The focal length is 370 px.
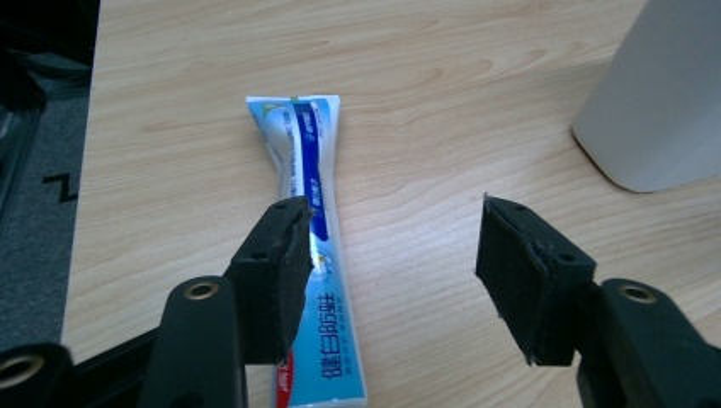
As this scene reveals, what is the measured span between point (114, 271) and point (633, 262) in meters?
0.279

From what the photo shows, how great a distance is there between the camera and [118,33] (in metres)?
0.301

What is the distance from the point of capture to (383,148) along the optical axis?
0.240 m

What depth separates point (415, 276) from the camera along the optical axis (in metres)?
0.194

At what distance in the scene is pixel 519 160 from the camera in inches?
9.32

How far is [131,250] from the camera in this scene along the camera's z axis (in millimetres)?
198

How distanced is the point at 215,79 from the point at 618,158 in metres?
0.275

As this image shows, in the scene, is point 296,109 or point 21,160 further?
point 21,160

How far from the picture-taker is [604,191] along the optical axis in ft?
0.741

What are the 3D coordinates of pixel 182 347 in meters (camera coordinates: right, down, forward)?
(-0.027, 0.021, 0.055)

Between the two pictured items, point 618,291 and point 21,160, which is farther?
point 21,160

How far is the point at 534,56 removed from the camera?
0.295 meters

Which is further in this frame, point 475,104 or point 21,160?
point 21,160

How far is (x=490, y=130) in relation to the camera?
251mm

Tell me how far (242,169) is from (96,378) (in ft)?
0.587

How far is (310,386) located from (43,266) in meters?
0.994

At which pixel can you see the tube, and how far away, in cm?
(305,153), 18.6 cm

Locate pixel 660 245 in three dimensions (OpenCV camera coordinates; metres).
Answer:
(0.170, 0.023, 0.207)
